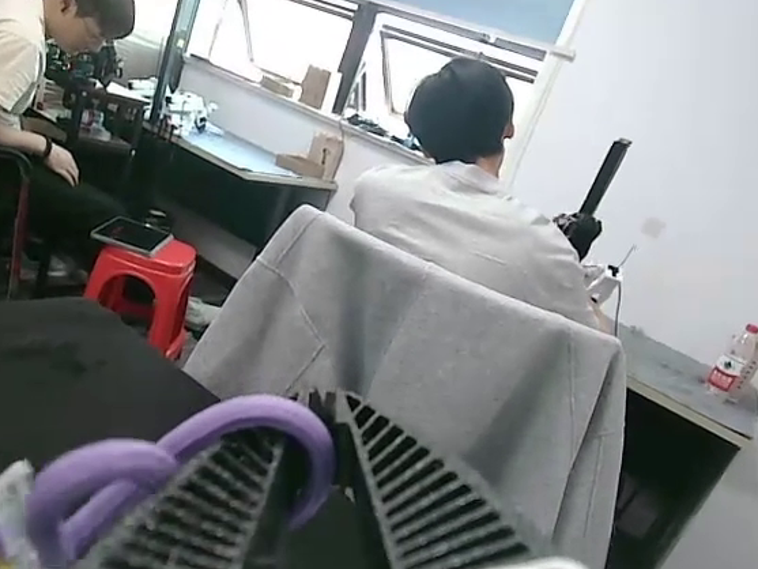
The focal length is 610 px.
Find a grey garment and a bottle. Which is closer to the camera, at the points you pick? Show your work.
Grey garment: pixel (513, 387), depth ≈ 75.9 cm
Bottle: pixel (728, 369), depth ≈ 173.5 cm
Compare the depths: 75.9 < 173.5
Closer: grey garment
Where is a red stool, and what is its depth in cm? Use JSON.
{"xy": [169, 271], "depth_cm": 181.0}
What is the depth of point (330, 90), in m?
2.792
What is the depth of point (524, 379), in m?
0.756
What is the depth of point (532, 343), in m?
0.739
